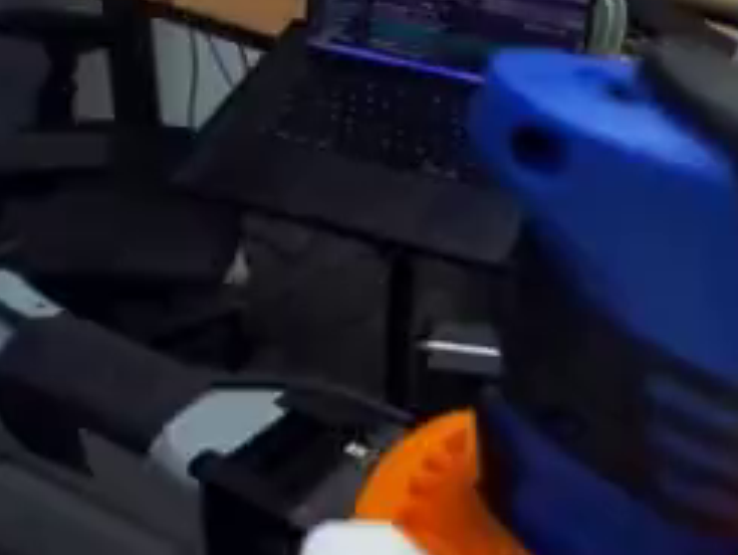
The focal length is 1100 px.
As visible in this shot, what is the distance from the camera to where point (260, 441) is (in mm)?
425

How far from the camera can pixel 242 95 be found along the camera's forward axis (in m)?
1.157

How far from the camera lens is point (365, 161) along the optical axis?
1.066 meters

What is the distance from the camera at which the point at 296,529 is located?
15.15 inches

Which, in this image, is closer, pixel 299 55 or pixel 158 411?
pixel 158 411

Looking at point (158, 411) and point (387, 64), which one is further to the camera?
point (387, 64)

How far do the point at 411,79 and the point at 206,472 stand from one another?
0.776 metres

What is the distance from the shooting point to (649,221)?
144mm

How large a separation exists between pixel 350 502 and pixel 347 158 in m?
0.701

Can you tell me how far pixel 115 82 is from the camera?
2.370m

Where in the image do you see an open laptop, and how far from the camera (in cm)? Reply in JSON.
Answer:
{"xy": [444, 7], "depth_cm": 112.7}

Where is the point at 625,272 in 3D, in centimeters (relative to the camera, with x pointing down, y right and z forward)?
(-0.1, 3.5, 14.8)

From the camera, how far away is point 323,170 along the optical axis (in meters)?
1.063

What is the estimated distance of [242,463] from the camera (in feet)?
1.355

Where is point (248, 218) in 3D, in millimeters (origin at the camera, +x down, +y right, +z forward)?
(-136, -274, 2757)

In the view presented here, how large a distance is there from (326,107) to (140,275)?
1.958ft

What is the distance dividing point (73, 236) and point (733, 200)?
5.349 ft

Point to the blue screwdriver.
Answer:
(640, 342)

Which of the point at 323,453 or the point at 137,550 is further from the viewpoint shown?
the point at 137,550
